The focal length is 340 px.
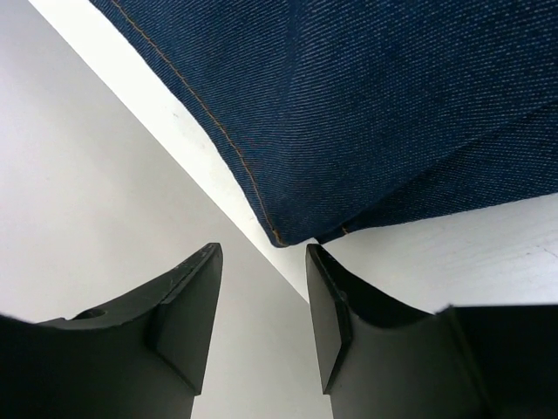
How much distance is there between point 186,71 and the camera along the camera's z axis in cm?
14.8

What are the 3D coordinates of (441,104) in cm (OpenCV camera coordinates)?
(4.4, -2.9, 8.2)

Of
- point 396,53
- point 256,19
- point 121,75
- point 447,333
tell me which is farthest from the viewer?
point 121,75

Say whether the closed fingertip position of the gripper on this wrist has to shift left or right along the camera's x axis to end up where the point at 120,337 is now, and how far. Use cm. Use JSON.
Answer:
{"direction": "left", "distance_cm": 2.1}

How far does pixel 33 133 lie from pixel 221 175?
0.173m

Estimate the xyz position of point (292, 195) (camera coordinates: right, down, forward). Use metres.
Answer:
(0.009, -0.009, 0.139)

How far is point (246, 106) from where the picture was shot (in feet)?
0.454

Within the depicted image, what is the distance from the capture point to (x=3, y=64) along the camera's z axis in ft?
0.842

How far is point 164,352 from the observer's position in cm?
7.5

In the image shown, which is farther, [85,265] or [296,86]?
[85,265]

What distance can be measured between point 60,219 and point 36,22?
0.545 feet

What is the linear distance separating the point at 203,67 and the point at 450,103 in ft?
0.332

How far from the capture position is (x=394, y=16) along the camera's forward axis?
7.4 cm

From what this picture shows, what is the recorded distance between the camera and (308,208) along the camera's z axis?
0.136 m

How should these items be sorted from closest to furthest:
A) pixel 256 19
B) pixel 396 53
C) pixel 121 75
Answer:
pixel 396 53, pixel 256 19, pixel 121 75

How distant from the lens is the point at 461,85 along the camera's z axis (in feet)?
0.252

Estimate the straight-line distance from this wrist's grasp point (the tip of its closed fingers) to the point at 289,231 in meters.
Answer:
0.018

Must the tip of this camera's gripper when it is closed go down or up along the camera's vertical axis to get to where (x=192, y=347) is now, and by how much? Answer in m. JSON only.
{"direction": "down", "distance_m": 0.024}

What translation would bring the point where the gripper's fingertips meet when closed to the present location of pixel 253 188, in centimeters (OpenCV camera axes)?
(-0.4, -3.1, 1.6)

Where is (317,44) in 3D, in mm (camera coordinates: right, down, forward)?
(13, -48, 89)

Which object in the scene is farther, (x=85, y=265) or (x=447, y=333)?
(x=85, y=265)

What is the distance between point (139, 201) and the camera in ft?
0.869

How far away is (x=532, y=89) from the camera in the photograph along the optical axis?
7.0 cm

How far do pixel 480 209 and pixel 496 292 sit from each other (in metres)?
0.043

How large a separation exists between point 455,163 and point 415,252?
6.0cm

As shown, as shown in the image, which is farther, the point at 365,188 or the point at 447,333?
the point at 365,188

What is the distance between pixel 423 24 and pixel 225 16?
74 mm
